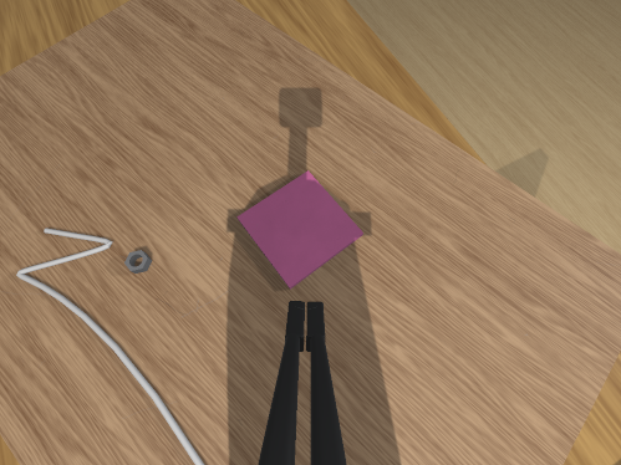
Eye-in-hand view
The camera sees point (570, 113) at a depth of 53.7 inches.
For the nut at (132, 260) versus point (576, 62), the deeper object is point (576, 62).
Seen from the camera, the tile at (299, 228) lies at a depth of 10.7 inches.
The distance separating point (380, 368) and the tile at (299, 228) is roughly 5.0 inches.
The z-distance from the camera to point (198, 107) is 12.8 inches.
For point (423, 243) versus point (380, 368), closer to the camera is point (380, 368).
